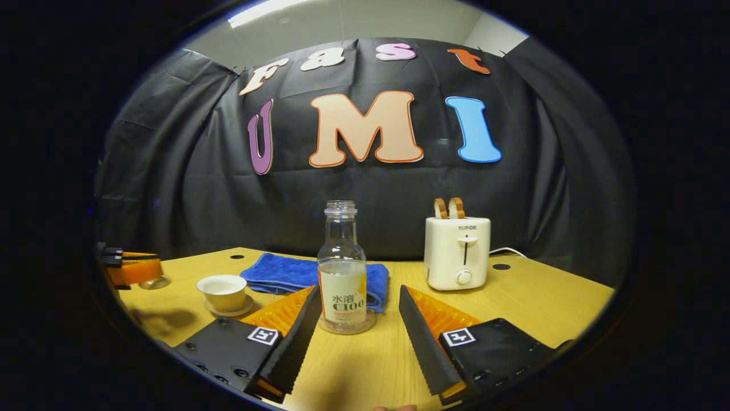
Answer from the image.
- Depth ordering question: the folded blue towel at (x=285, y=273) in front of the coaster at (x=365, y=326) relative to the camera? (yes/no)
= No.
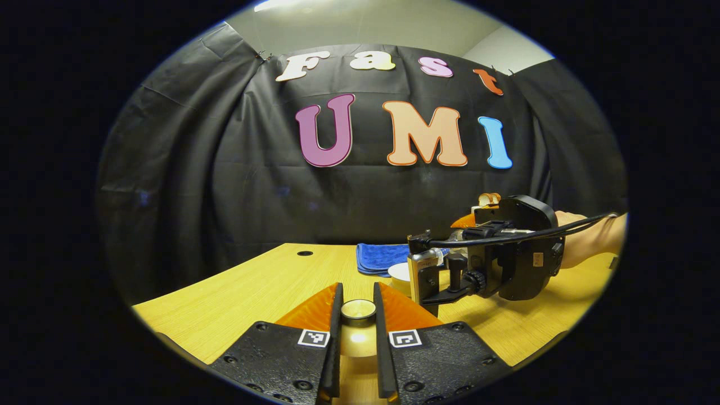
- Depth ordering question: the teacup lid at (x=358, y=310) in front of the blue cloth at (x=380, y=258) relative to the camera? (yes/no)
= Yes.
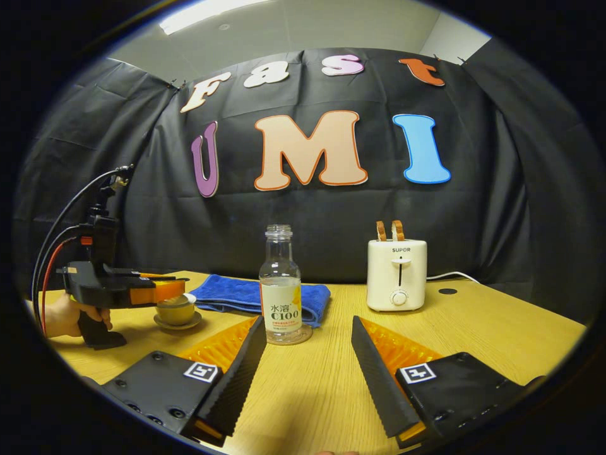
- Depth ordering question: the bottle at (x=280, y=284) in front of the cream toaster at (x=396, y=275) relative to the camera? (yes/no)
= Yes.
